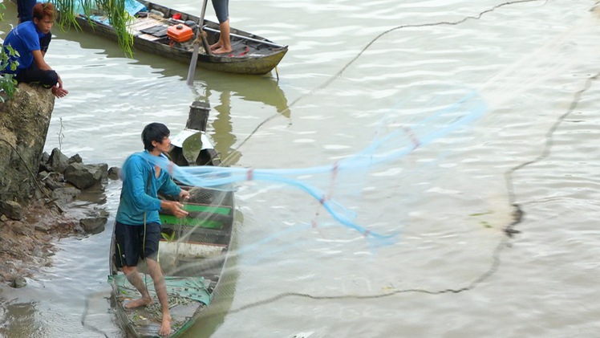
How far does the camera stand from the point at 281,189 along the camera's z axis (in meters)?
16.9

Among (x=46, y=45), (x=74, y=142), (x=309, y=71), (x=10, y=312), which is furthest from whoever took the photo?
(x=309, y=71)

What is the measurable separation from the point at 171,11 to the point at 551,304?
14.5 meters

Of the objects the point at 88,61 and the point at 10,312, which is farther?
the point at 88,61

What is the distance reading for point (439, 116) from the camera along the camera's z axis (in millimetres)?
18109

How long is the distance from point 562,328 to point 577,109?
7.80 metres

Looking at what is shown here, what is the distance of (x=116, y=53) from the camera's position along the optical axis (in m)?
25.4

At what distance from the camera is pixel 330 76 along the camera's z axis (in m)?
23.1

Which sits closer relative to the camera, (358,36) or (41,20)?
(41,20)

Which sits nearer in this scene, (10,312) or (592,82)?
(10,312)

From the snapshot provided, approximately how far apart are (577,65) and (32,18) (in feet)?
29.0

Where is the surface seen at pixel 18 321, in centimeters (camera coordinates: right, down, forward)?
(-240, 130, 1262)

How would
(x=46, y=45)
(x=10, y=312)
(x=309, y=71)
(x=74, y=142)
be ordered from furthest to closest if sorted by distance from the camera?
(x=309, y=71) → (x=74, y=142) → (x=46, y=45) → (x=10, y=312)

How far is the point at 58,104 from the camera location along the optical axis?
21.3 metres

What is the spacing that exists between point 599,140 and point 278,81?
664 centimetres

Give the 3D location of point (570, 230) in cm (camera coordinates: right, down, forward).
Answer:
(265, 60, 1452)

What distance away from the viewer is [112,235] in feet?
45.4

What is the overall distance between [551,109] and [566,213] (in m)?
4.58

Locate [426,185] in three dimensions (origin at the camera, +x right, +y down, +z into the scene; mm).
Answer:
(1422, 181, 16672)

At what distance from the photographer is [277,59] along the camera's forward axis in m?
22.3

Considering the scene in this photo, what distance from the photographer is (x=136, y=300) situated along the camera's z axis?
488 inches

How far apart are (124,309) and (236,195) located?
4668 millimetres

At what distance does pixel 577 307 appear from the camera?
492 inches
